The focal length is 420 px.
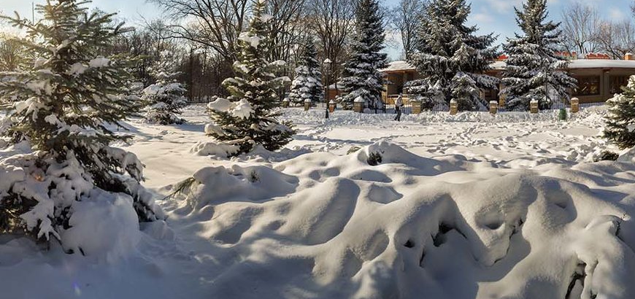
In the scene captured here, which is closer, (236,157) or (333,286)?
(333,286)

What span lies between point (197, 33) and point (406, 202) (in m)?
28.9

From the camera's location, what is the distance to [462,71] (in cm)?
2759

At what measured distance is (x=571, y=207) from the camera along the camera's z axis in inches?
147

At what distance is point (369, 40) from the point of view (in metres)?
31.6

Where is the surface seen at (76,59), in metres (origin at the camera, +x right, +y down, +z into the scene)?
(-2.57, -0.96, 4.38)

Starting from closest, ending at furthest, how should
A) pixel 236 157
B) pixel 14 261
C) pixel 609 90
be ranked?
pixel 14 261, pixel 236 157, pixel 609 90

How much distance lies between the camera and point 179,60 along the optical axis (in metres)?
59.3

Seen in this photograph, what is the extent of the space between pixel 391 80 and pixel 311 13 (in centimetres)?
1062

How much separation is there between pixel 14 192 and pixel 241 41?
25.5ft

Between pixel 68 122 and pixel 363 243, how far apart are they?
329 cm

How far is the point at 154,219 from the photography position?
4.71 m

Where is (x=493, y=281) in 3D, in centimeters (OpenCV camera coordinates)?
(138, 103, 341)

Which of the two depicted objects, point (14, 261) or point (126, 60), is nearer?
point (14, 261)

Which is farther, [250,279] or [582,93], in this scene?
[582,93]

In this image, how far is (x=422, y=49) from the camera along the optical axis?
30608mm

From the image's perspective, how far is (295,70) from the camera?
138 ft

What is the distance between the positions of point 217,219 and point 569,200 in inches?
137

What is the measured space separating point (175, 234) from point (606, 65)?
38.6 m

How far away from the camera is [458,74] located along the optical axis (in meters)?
27.1

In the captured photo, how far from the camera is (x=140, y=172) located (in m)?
4.82

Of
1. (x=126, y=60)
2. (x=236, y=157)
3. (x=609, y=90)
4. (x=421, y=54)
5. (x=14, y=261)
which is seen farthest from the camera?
(x=609, y=90)

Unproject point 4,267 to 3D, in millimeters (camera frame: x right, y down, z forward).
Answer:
(-2444, 915, 3297)
